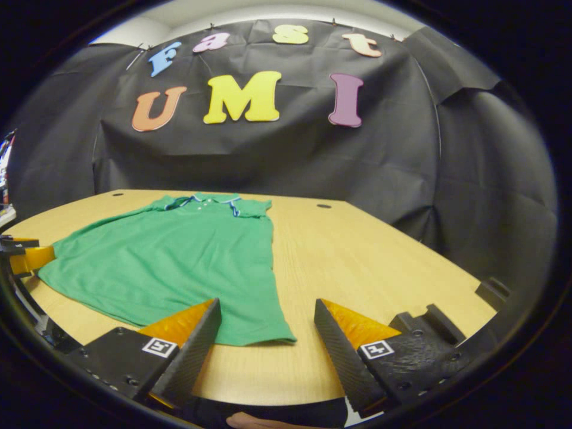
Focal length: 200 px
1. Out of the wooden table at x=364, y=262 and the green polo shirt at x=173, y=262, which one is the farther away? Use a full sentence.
Out of the wooden table at x=364, y=262 and the green polo shirt at x=173, y=262, the one further from the camera is the wooden table.
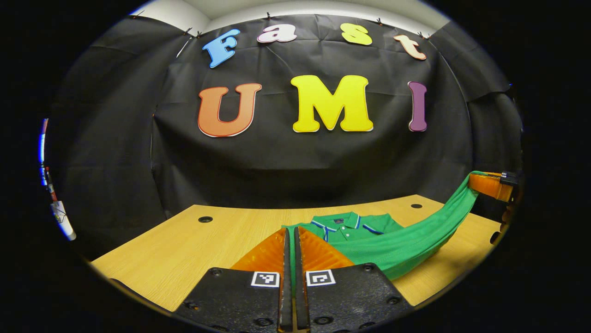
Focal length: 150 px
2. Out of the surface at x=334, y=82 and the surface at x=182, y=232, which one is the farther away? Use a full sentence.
Out of the surface at x=334, y=82 and the surface at x=182, y=232, the one further from the camera is the surface at x=334, y=82.
